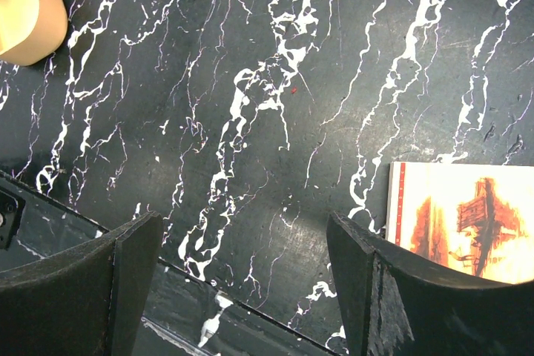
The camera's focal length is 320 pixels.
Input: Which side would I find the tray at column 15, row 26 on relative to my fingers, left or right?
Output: left
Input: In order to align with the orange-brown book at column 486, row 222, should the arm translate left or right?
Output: right
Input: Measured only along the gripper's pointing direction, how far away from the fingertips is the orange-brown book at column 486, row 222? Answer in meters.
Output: 0.047
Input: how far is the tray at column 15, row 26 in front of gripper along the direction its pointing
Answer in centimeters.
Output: 31.2
